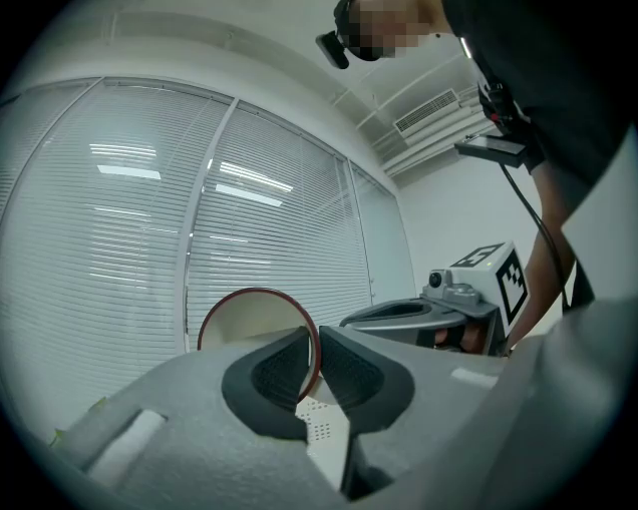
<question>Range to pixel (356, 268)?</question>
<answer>approximately 3.4 feet</answer>
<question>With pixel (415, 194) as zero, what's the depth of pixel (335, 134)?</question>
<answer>approximately -2.0 feet</answer>
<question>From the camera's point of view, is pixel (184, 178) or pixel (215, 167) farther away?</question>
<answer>pixel (215, 167)</answer>
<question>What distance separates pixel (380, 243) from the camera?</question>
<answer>approximately 4.4 feet</answer>
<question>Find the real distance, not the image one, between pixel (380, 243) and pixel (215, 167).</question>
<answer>approximately 4.4 feet</answer>
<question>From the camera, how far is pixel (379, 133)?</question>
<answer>approximately 6.5 feet</answer>
